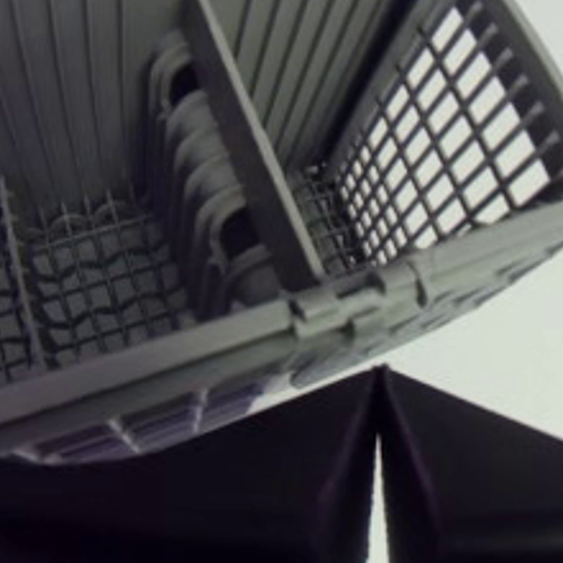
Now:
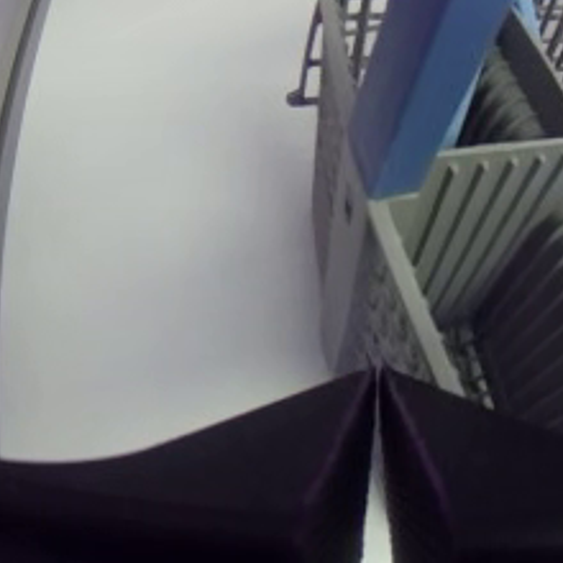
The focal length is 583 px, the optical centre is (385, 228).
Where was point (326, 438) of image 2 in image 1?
on the gripper
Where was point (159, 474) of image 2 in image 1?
on the gripper
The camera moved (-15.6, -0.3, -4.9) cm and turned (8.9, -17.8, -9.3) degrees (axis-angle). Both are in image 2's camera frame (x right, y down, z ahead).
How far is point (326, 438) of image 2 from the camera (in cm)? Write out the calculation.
Same point in image 1: it moves with the camera, so can't triangulate
Estimated depth ≈ 6.2 cm
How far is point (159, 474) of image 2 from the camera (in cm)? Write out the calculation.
Same point in image 1: it moves with the camera, so can't triangulate
Estimated depth ≈ 4.6 cm
